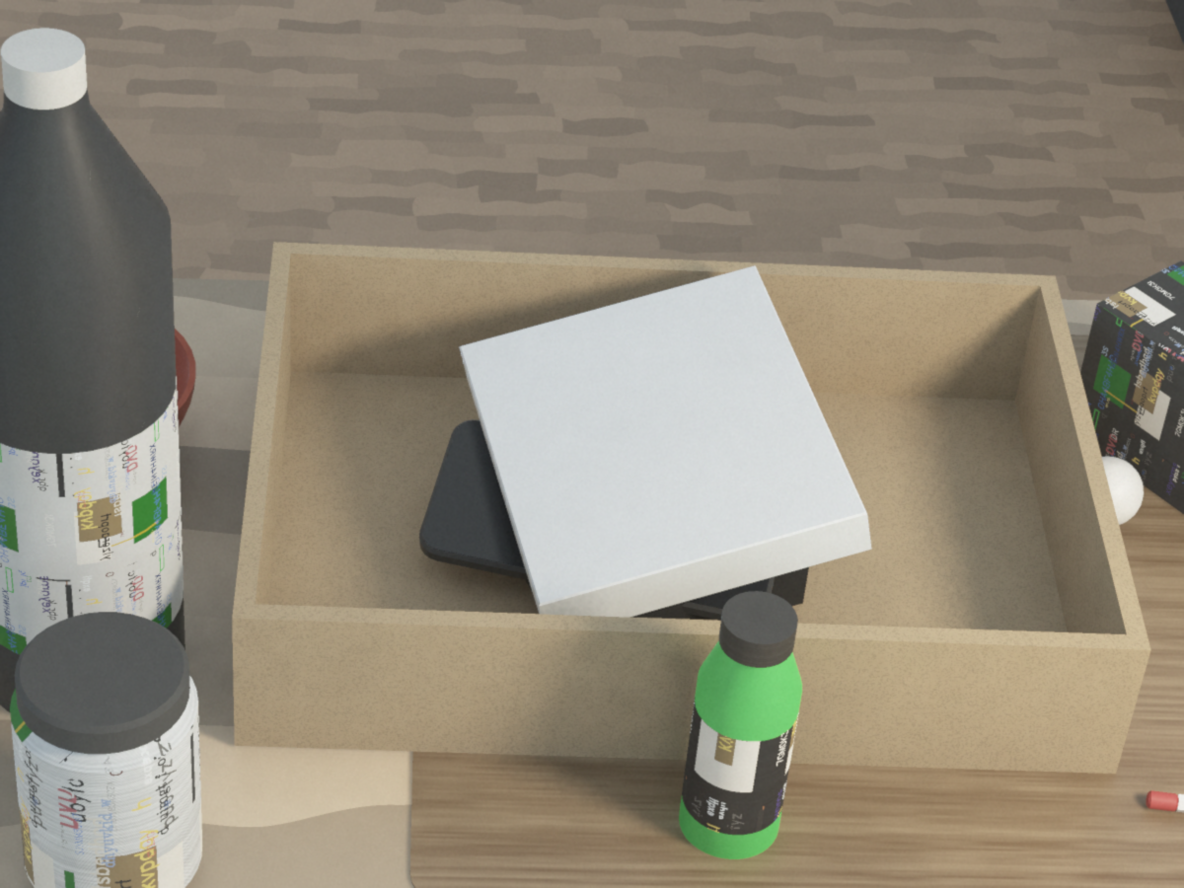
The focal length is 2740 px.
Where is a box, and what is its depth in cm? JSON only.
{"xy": [661, 450], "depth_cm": 120.8}
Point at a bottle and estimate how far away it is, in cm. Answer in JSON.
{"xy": [742, 729], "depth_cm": 108.4}
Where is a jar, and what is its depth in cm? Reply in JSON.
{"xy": [107, 755], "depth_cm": 102.7}
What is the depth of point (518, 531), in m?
1.185
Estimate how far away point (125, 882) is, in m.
1.068
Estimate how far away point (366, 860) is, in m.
1.120
